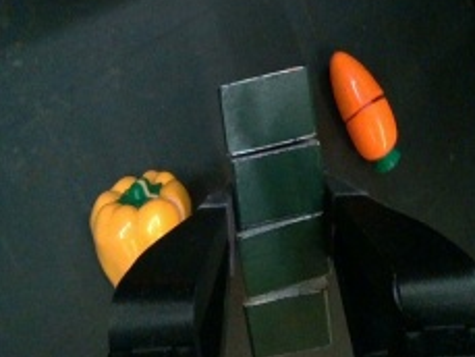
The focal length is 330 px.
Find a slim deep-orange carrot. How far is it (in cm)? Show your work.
Position in the image: (364, 106)
Edges: (342, 119), (386, 101)
Span in the image = √((386 - 342)² + (119 - 101)²) = 48 px
True span ≈ 3.6 cm
Distance = focal length · true span / span in the image = 330 · 3.6 / 48 = 24.8 cm
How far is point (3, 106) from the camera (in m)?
0.18
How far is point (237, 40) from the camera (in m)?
0.24
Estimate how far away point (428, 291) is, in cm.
7.2
